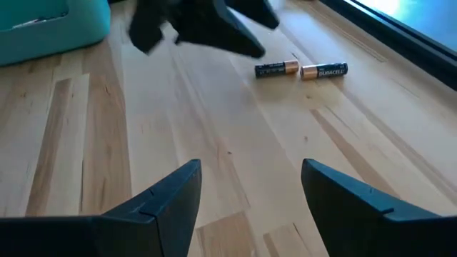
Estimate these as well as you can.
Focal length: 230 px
[request] With respect to the gripper, is the black-and-copper battery at [284, 68] located on the left or on the right?
[reply] right
[request] How far away does the black-and-copper battery at [284, 68] sit from the point where this was shot (m)?
[reply] 0.259 meters
[request] Should the gripper go up or down in the onboard camera view so it's aimed squarely at the black-and-copper battery at [284, 68]?
[reply] up
